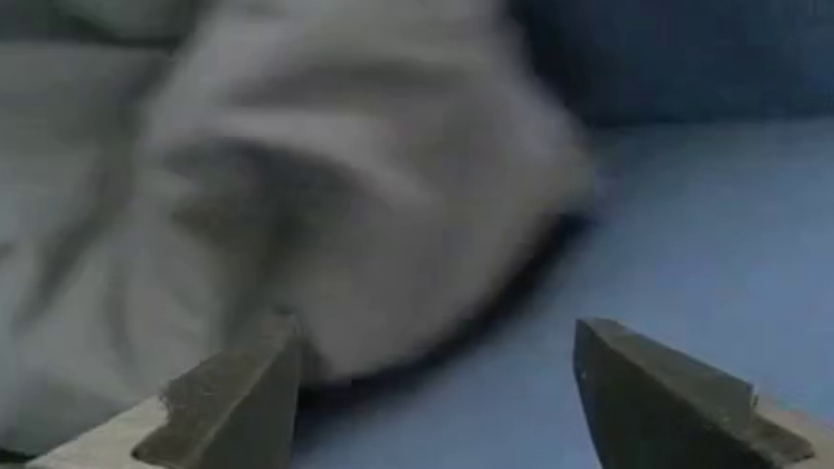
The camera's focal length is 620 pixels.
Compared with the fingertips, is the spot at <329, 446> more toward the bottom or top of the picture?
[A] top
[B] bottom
B
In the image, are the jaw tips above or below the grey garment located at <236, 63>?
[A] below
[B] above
A
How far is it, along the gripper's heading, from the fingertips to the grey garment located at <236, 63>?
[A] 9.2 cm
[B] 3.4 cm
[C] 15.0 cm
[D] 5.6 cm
A
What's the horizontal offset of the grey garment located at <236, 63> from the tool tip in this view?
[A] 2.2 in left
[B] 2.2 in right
A
